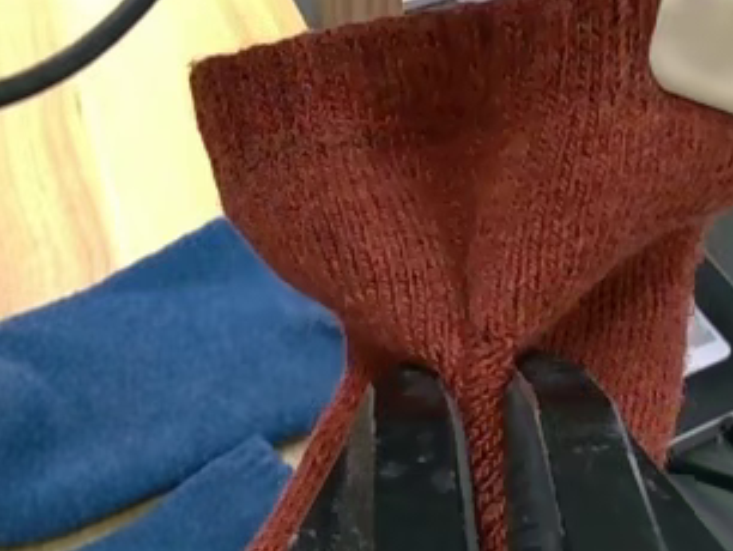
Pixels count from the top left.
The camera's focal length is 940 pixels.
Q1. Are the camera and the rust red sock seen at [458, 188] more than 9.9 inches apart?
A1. no

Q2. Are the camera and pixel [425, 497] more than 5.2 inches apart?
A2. no

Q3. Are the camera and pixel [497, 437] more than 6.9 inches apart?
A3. no

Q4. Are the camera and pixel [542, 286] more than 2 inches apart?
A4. yes

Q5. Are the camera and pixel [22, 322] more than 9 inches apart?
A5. yes

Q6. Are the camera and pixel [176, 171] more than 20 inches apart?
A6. no

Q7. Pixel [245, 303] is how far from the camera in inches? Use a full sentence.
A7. The photo places pixel [245, 303] at a depth of 13.1 inches.

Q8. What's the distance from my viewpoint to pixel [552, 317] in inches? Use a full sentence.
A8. In camera coordinates, pixel [552, 317] has a depth of 3.9 inches.

